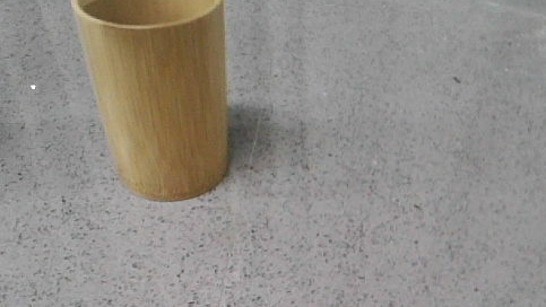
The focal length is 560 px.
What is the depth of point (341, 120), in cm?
45.2
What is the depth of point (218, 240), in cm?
35.5
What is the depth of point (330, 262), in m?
0.35
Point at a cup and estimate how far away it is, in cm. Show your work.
Pixel: (159, 98)
Opposite edges: (96, 96), (225, 64)
Size in pixels = √((225 − 96)² + (96 − 64)²) = 133 px
Physical size ≈ 7.8 cm
Distance = focal length × physical size ÷ size in pixels = 560 × 7.8 ÷ 133 = 32.8 cm
